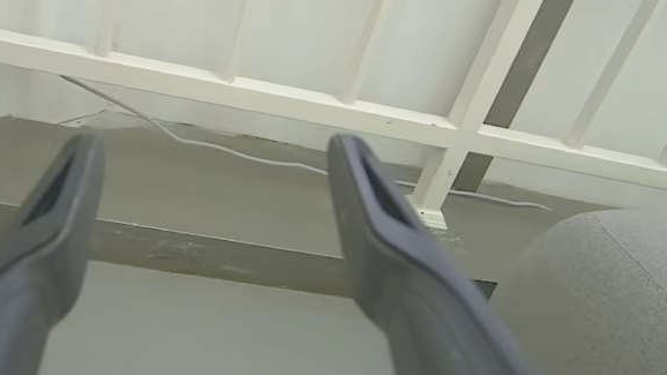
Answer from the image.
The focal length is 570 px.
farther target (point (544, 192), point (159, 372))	point (544, 192)
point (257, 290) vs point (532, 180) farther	point (532, 180)
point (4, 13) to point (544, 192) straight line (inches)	44.1
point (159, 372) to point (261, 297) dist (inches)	8.2
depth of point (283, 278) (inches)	34.1
